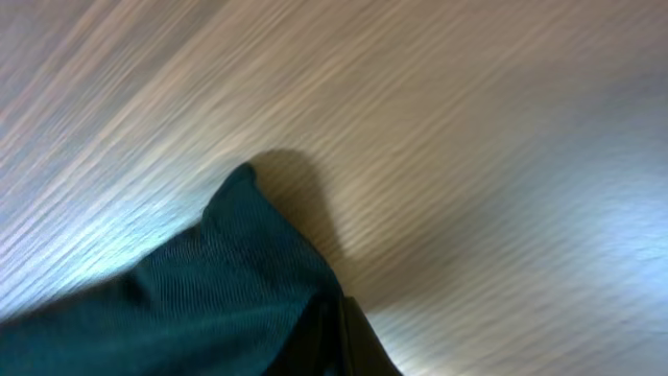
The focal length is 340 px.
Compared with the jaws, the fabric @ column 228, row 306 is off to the left.
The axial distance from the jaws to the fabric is 0.2 inches.
